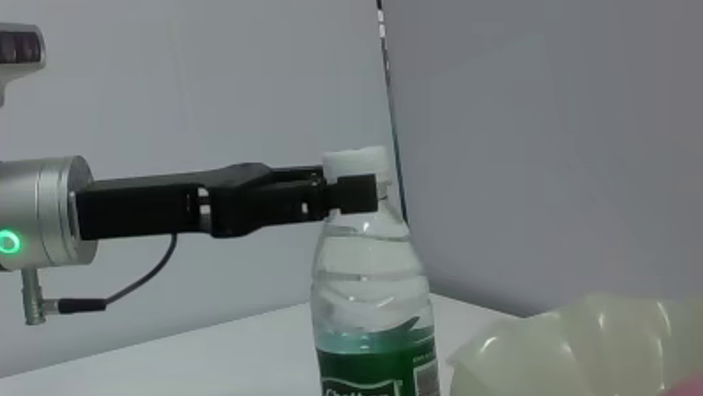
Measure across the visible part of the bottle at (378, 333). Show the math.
True size: about 5.7 cm
Edges: (314, 340), (432, 329)
Size in the image = sqrt((432 - 314)^2 + (340 - 329)^2) = 119 px
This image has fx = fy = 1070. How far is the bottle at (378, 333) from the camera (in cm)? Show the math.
Depth = focal length * true size / size in the image = 1070 * 5.7 / 119 = 51.3 cm
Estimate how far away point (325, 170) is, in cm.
51.4
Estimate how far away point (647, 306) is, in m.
0.633
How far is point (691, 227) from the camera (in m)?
0.670
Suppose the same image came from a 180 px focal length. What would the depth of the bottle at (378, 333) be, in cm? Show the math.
Depth = focal length * true size / size in the image = 180 * 5.7 / 119 = 8.6 cm
